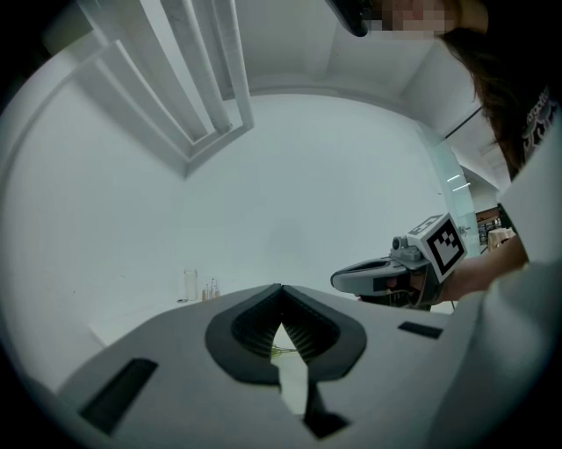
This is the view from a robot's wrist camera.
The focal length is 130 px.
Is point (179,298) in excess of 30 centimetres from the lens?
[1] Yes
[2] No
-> 1
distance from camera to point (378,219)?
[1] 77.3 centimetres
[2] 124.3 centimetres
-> 1
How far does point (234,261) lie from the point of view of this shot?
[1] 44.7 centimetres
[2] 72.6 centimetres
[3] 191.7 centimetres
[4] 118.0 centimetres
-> 2
